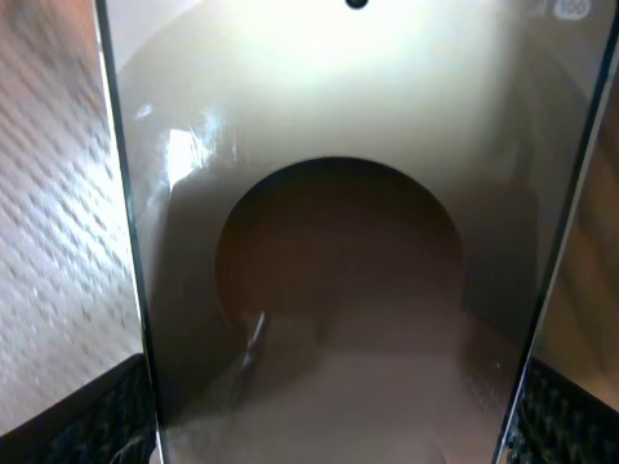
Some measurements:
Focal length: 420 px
<question>Does the gap between the lens and the surface at <146, 160> exceed 3 cm? (yes/no)</question>
<answer>Yes.</answer>
<question>I'm wondering how far the surface at <97, 391> is from the surface at <365, 285>. Give it in centimetres.</question>
<answer>5.4</answer>
<question>How far does the camera sit from the surface at <365, 285>, in centimetres?</question>
<answer>8.5</answer>
<question>Tell me the distance between the camera and the surface at <539, 411>. Give it in centimetres.</question>
<answer>8.0</answer>
<question>From where this photo was taken, how far away is the surface at <431, 129>, in centimetres?</question>
<answer>7.5</answer>
<question>Along the viewing direction, how far away is the surface at <352, 123>, in centimetres?</question>
<answer>7.6</answer>
<question>In this picture, how far from the camera is the surface at <225, 195>, in centimetres?</question>
<answer>8.2</answer>
<question>Need depth of the surface at <97, 391> from the camera. Give it in centimetres.</question>
<answer>7.8</answer>
